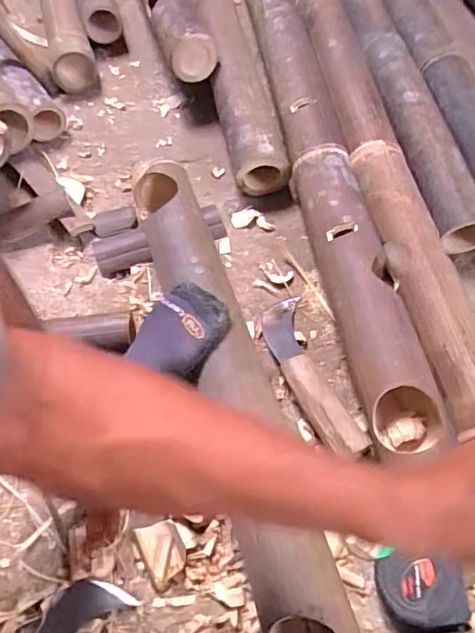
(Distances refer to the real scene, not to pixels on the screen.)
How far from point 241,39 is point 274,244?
1.074 ft

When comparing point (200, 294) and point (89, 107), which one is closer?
point (200, 294)

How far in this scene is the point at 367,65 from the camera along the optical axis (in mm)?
734

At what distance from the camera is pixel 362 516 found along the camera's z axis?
253mm

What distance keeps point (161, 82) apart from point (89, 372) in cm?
70.2

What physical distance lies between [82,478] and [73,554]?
319 millimetres

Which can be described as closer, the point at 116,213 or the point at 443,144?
the point at 443,144

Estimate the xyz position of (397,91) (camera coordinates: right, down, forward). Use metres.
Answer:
(0.231, -0.327, 0.708)

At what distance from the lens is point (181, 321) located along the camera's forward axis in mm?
505

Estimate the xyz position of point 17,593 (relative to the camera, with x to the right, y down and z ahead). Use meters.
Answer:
(-0.230, 0.290, 0.517)

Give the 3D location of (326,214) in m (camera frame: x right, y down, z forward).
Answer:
(0.110, -0.127, 0.609)

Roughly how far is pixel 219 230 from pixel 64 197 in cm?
22.7

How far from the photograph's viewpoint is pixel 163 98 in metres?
0.836

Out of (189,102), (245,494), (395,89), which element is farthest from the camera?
(189,102)

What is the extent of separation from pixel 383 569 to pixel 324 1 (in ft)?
2.713

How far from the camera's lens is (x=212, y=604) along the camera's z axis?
0.488 meters

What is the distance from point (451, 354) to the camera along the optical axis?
525 mm

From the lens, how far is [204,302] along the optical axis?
0.513m

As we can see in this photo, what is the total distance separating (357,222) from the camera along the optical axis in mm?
586

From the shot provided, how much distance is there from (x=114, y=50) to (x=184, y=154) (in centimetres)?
33.9

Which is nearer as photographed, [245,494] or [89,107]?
[245,494]

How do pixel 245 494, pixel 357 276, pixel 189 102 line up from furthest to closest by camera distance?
pixel 189 102 > pixel 357 276 > pixel 245 494

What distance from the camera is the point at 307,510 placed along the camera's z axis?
26.0cm
